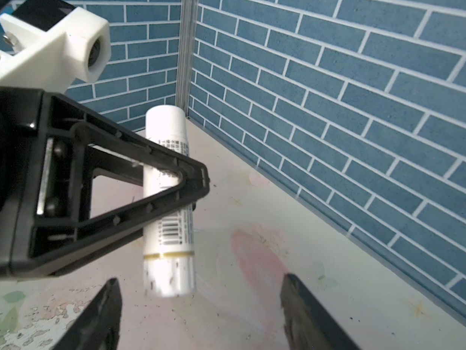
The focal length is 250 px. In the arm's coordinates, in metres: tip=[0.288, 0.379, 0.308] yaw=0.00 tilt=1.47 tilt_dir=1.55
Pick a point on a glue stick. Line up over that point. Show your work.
Glue stick: pixel (169, 239)
Going straight down, the gripper lands: below the image
Gap right in the image ≈ -0.011 m
Gap up in the image ≈ 0.025 m
Image right, in the arm's axes = (cos(yaw), sin(yaw)) = (cos(0.00), sin(0.00)) = (1.000, 0.000)
Image up, in the arm's axes = (-sin(yaw), cos(yaw)) = (0.000, 1.000)
Move = gap right × image right + gap up × image up = -0.011 × (1.000, 0.000) + 0.025 × (0.000, 1.000) = (-0.011, 0.025) m
Target = tip + move = (0.288, 0.379) + (-0.011, 0.025) = (0.277, 0.404) m
Distance to move = √((-0.011)² + 0.025²) = 0.027 m
Already lined up (within 0.02 m)? 0.027 ≥ 0.02, so no
